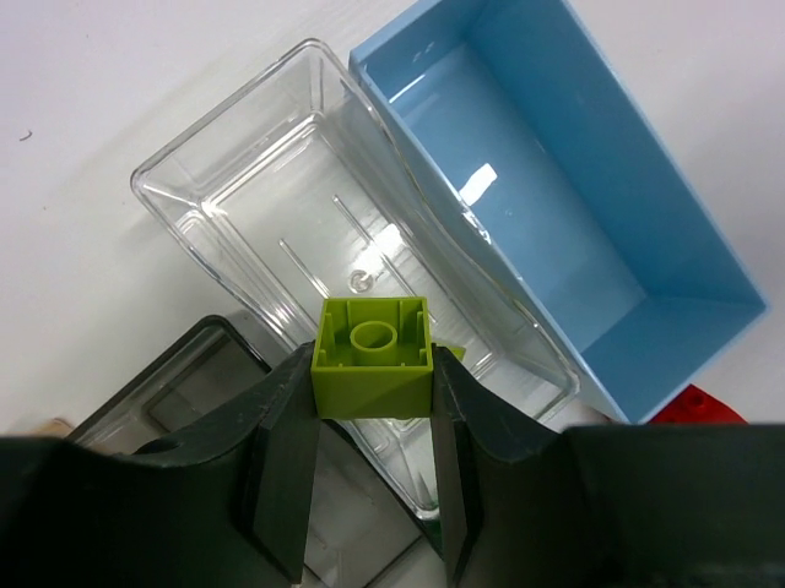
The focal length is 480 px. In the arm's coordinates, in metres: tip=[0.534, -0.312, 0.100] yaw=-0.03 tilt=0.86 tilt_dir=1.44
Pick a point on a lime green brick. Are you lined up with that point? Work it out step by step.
Lime green brick: pixel (372, 368)
Where the gripper would land, going straight down: (375, 354)
Gap right in the image ≈ -0.003 m
Gap up in the image ≈ -0.001 m
Image right, in the arm's axes = (cos(yaw), sin(yaw)) = (cos(-0.03), sin(-0.03)) = (1.000, -0.030)
Image up, in the arm's axes = (-sin(yaw), cos(yaw)) = (0.030, 1.000)
Move = gap right × image right + gap up × image up = -0.003 × (1.000, -0.030) + (-0.001) × (0.030, 1.000) = (-0.003, -0.001) m
Goal = tip + move = (0.534, -0.312) + (-0.003, -0.001) = (0.531, -0.313) m
Length of the move = √((-0.003)² + (-0.001)²) = 0.003 m
Lined up (within 0.02 m)? 0.003 < 0.02, so yes
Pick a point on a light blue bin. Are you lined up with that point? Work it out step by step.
Light blue bin: pixel (532, 153)
Where the gripper would land, going straight down: (375, 354)
Gap right in the image ≈ 0.084 m
Gap up in the image ≈ 0.085 m
Image right, in the arm's axes = (cos(yaw), sin(yaw)) = (cos(-0.03), sin(-0.03)) = (1.000, -0.030)
Image up, in the arm's axes = (-sin(yaw), cos(yaw)) = (0.030, 1.000)
Move = gap right × image right + gap up × image up = 0.084 × (1.000, -0.030) + 0.085 × (0.030, 1.000) = (0.087, 0.082) m
Goal = tip + move = (0.534, -0.312) + (0.087, 0.082) = (0.621, -0.230) m
Length of the move = √(0.087² + 0.082²) = 0.120 m
Lined up (within 0.02 m)? 0.120 ≥ 0.02, so no
